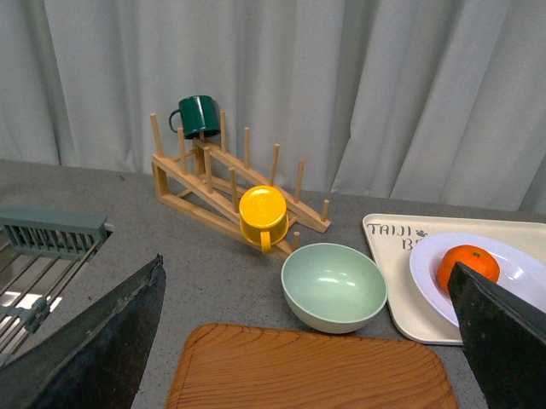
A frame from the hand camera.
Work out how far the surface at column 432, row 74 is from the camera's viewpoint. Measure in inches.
roughly 23.4 in
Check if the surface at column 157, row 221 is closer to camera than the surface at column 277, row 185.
yes
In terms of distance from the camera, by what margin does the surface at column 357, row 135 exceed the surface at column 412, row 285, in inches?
roughly 5.1 in
